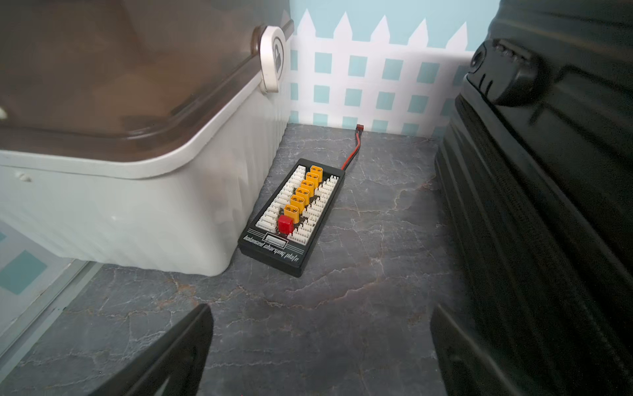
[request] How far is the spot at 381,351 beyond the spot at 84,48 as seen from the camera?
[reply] approximately 0.087m
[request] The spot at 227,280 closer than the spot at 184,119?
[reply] no
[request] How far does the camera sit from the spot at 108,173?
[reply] approximately 0.110m
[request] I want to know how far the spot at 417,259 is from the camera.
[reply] approximately 0.226m
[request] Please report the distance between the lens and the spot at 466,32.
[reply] approximately 0.336m
